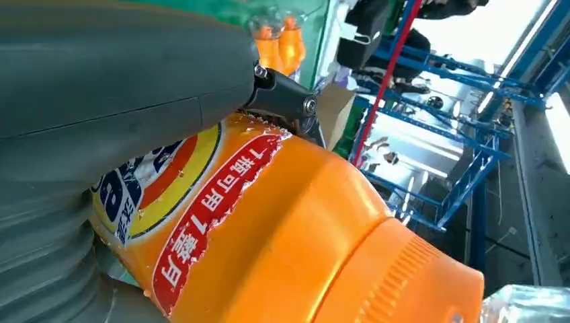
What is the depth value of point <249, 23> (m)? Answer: around 0.524 m
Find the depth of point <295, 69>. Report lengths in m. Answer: around 0.641 m
